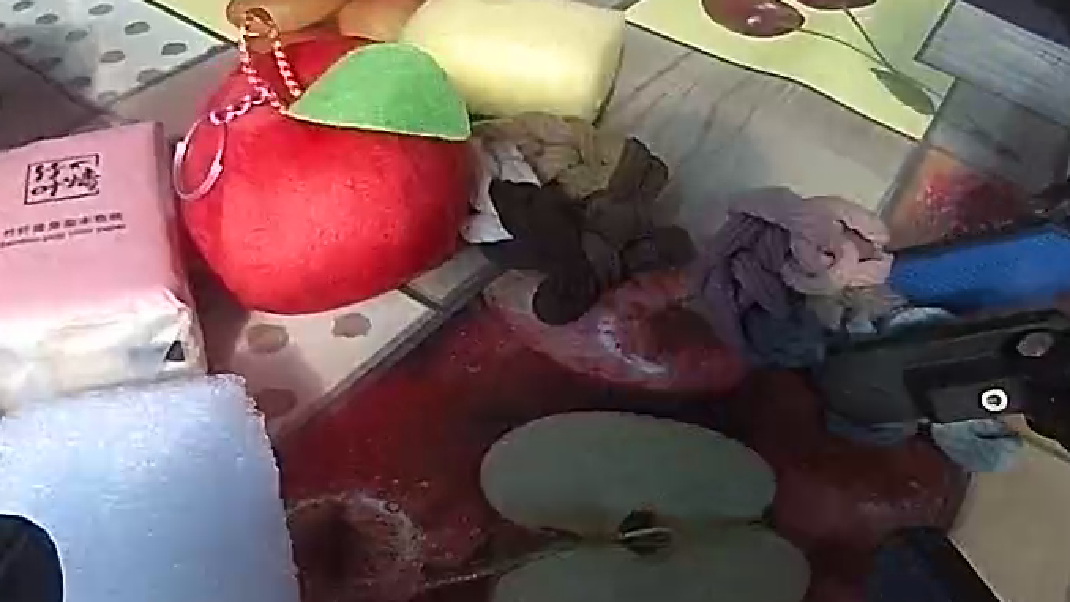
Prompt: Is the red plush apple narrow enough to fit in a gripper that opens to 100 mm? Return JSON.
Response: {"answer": true}

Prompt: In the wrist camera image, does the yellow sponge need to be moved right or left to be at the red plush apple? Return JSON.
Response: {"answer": "left"}

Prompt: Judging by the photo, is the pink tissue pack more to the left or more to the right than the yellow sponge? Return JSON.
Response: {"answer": "left"}

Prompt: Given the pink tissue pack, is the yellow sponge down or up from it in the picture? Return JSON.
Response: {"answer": "up"}

